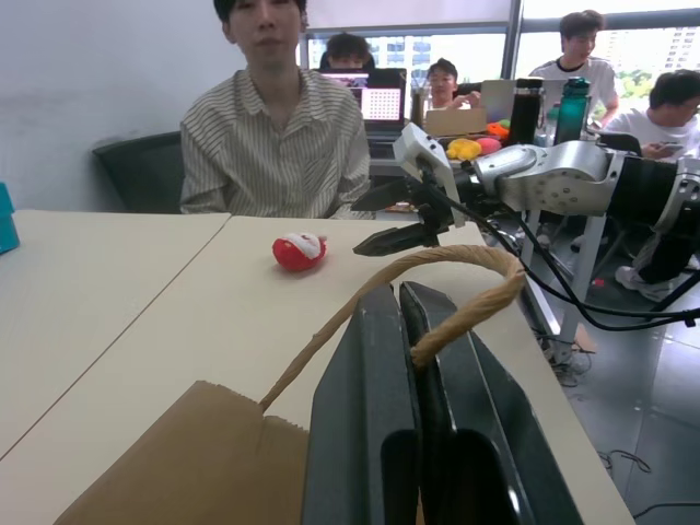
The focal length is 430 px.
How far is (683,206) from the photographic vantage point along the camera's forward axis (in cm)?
34.1

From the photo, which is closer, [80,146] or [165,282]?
[165,282]

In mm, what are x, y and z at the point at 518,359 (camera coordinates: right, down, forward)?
(144, 81, 365)

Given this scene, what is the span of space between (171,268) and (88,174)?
1.775 feet

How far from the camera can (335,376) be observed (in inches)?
2.74

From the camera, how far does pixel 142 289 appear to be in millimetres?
495

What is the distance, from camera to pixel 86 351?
39.0 cm

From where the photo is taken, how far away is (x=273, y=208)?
90.2 cm

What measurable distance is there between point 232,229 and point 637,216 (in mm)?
576

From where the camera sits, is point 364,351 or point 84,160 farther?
point 84,160

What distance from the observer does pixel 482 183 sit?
1.356 ft

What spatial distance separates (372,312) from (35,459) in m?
0.322

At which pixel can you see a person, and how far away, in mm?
(278,136), 884 mm

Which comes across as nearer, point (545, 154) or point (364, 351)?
point (364, 351)

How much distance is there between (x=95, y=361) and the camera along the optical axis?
1.239 feet

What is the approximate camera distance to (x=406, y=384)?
0.062 m

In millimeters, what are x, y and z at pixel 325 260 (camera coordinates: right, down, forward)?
(-31, -4, 561)

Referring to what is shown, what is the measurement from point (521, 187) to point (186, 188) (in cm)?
70.1
